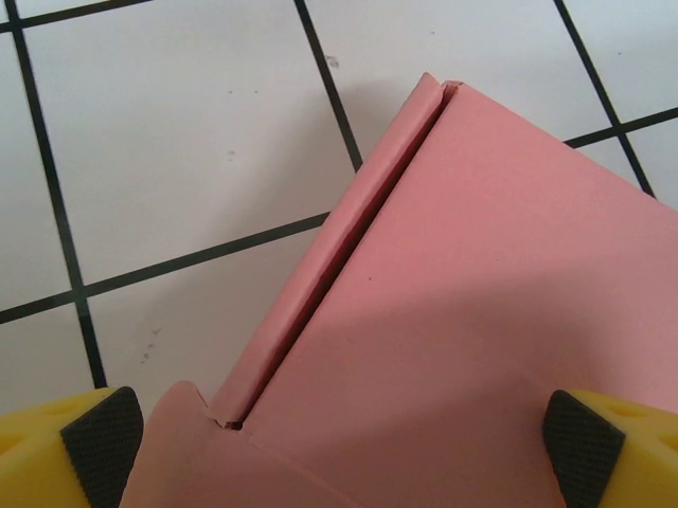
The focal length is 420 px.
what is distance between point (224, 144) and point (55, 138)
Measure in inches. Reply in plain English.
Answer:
In the real scene, point (224, 144) and point (55, 138) are separated by 2.2 inches, point to point.
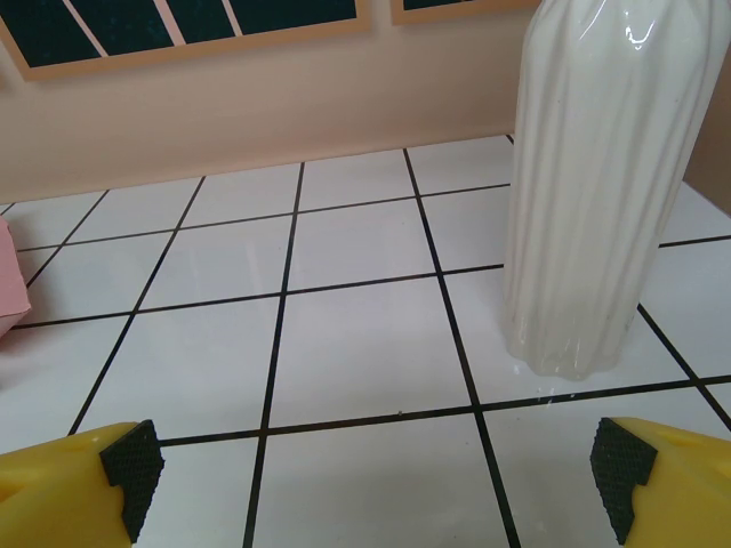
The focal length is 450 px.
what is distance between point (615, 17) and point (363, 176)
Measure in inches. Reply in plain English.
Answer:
In the real scene, point (615, 17) and point (363, 176) are separated by 11.4 inches, point to point.
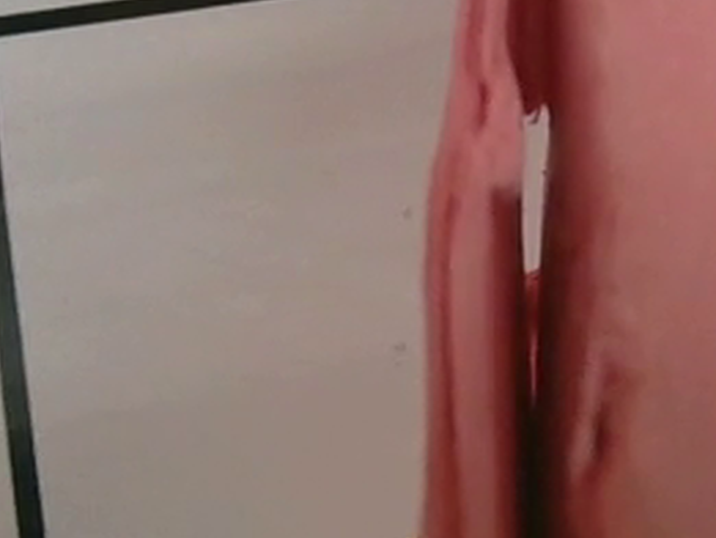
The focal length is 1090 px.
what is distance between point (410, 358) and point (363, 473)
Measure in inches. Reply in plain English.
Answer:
In the real scene, point (410, 358) and point (363, 473) are separated by 0.8 inches, point to point.
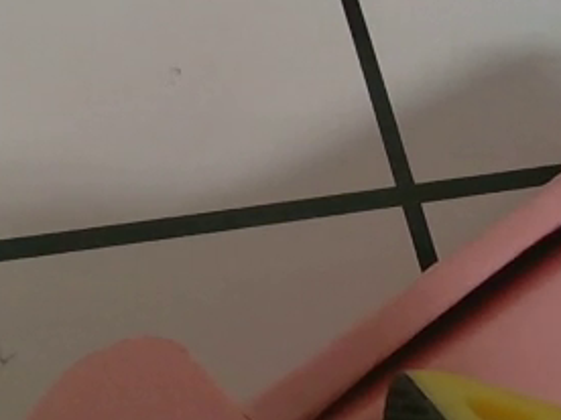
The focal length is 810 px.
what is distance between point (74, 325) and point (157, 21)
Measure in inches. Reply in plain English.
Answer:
In the real scene, point (74, 325) and point (157, 21) are separated by 2.5 inches, point to point.
